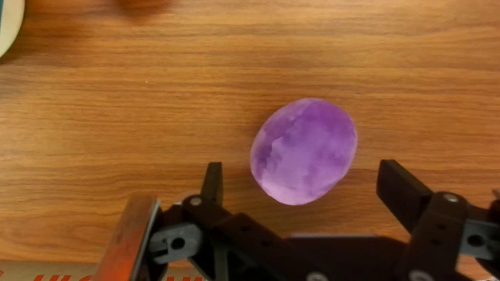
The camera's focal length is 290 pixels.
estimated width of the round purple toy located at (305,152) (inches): 2.8
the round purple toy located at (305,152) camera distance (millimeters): 171
